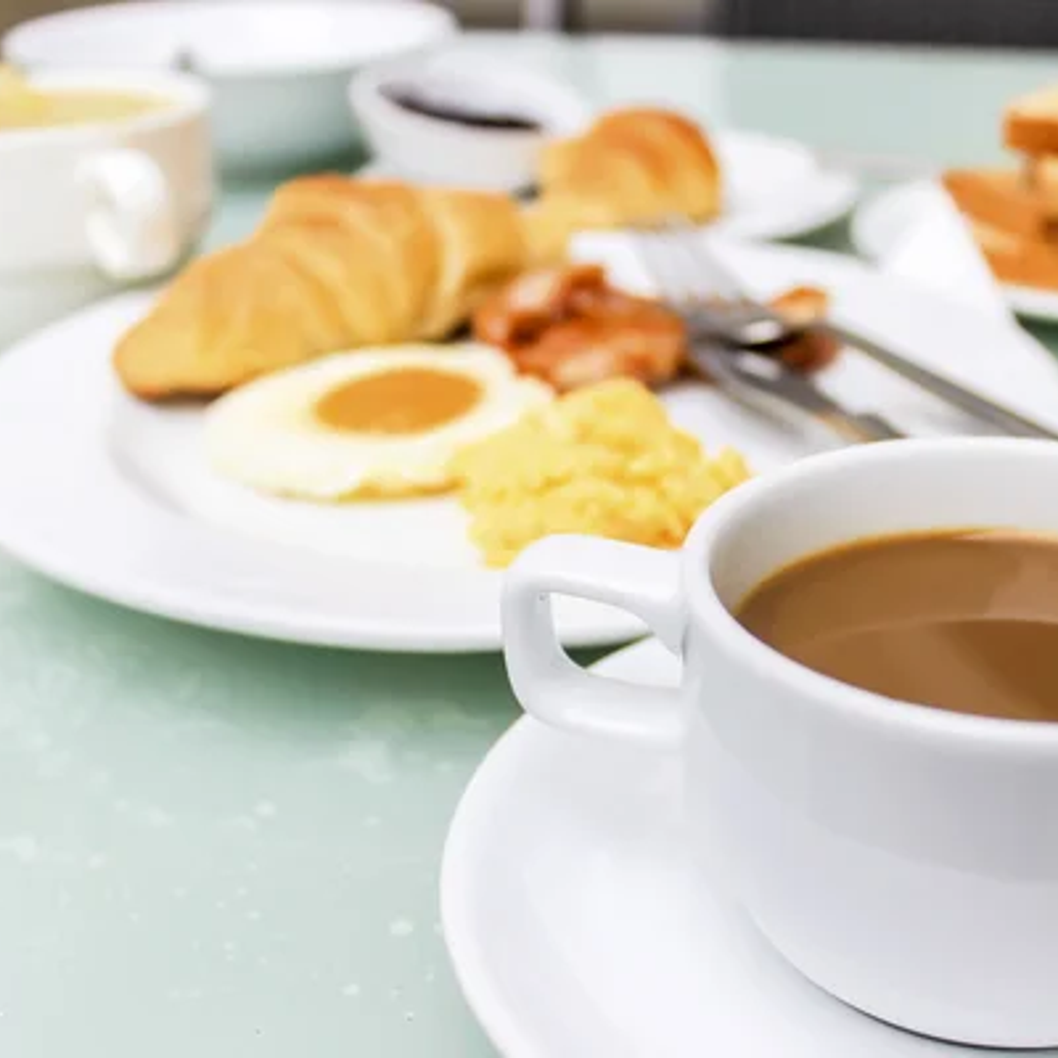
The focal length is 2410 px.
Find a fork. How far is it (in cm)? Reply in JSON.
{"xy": [771, 329], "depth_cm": 58.7}
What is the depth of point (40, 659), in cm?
48.2
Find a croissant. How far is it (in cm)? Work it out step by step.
Position in the image: (326, 284)
Edge pixels: (115, 358), (517, 215)
Apparent size = √((517 − 115)² + (358 − 215)²) = 427 px
Physical size ≈ 10.6 cm
Depth = focal length × physical size / apparent size = 2410 × 10.6 / 427 = 59.8 cm
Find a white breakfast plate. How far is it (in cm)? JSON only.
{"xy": [387, 554], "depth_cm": 51.0}
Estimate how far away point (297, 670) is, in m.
0.48
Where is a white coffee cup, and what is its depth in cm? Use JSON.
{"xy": [972, 797], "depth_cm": 36.1}
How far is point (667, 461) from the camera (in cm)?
49.9
